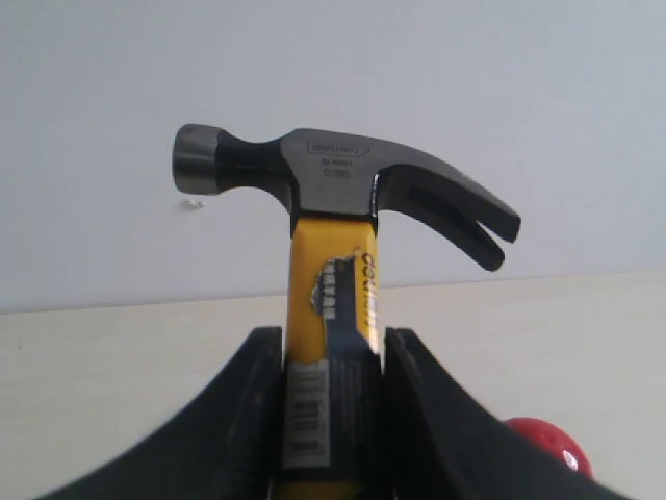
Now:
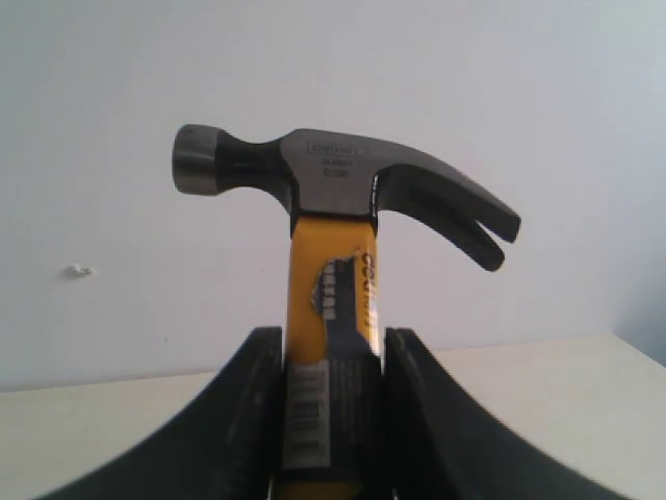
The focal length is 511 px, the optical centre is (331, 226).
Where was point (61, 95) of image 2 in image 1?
[172, 57]
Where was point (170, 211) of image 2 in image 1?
hidden
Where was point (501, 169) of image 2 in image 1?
[590, 103]
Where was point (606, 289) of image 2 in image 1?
out of view
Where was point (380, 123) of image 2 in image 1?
[462, 64]
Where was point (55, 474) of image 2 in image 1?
[185, 379]
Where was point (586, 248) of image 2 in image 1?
out of view
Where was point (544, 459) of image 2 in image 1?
on the gripper
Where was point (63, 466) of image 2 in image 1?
[191, 373]
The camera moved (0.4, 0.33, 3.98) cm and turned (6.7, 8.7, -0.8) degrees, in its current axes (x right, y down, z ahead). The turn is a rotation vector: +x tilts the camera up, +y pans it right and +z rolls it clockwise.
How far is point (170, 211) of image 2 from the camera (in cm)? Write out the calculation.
Same point in image 1: hidden, so can't triangulate
Depth by eye ≈ 49.9 cm
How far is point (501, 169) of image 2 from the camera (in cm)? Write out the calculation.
Same point in image 1: (590, 103)
Lens distortion: small
Corrected for the turn = (590, 103) rotated by (-6.7, -8.7, 0.8) degrees = (496, 173)
Disparity in x = 496 - 501 = -5 px, too small to triangulate
Depth by eye ≈ 66.1 cm
